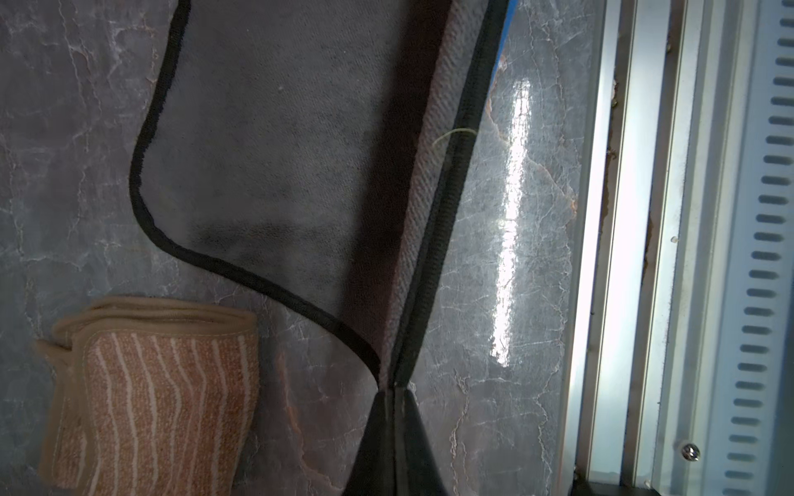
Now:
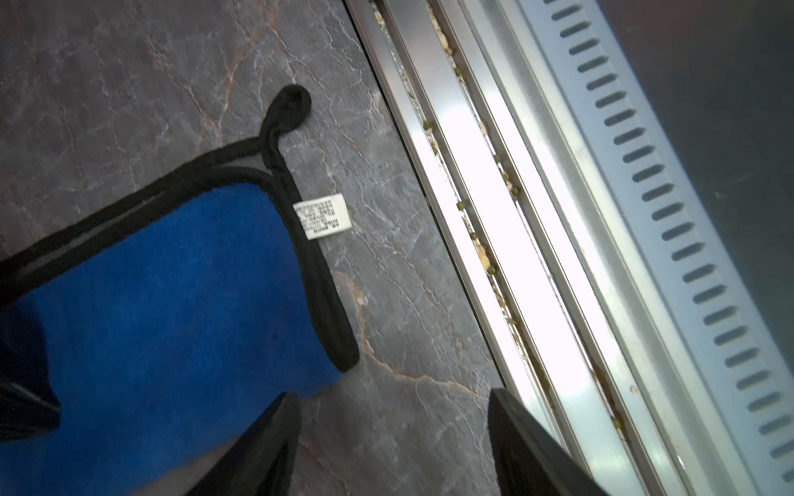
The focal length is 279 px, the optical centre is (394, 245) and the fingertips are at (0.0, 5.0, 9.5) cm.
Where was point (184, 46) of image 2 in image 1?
out of view
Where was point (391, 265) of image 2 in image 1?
[540, 48]
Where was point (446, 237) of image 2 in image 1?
[596, 50]
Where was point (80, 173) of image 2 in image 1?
out of view
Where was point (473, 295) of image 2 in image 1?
[592, 110]
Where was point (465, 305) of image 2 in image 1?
[582, 112]
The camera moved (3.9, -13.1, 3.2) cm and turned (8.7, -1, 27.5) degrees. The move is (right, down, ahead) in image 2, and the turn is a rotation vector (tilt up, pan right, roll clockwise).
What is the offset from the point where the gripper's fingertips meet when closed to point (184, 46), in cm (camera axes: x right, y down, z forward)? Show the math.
In image 1: out of view, so can't triangulate
Depth ≈ 18.3 cm
Right of the camera ≈ -13.8 cm
Down from the camera ≈ -12.3 cm
From the fingertips = (right, down, depth) - fingertips = (-13.8, -12.3, 18.3) - (0.0, 5.0, 9.5) = (-13.8, -17.3, 8.8) cm
Between the fingers? no
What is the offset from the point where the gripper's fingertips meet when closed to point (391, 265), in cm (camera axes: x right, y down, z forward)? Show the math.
In image 1: (540, 48)
Lens distortion: small
Without the rotation = (540, 48) rotated by (-8.7, 1, -27.5) degrees = (443, 63)
Parallax in y = 63 - 265 = -202 px
Pixels from centre = 63 - 245 = -182 px
Depth = (focal length · move down - pixels from centre · move ahead) / parallax = (279 · (-13.1) - (-182) · 3.2) / (-202) = (-3654.9 - (-582.4)) / (-202) = -3072.5 / (-202) = 15.2 cm
Right of the camera = (x - centre x) · depth / focal length = (391 - 394) · 15.2 / 279 = -0.2 cm
Down from the camera = (y - centre y) · depth / focal length = (265 - 245) · 15.2 / 279 = 1.1 cm
From the fingertips = (right, down, depth) - fingertips = (-0.2, 1.1, 15.2) - (0.0, 5.0, 9.5) = (-0.2, -3.9, 5.7) cm
Between the fingers? no
